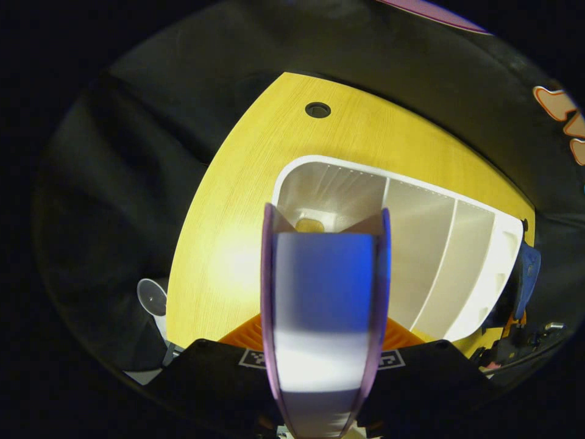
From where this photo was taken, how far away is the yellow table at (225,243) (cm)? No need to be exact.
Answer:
31 cm
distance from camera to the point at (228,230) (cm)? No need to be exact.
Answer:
31 cm
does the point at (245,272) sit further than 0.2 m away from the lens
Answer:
yes
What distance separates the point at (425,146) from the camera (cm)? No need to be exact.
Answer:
35 cm
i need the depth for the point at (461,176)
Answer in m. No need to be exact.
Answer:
0.34 m
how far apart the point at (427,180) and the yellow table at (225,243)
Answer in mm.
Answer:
427 mm
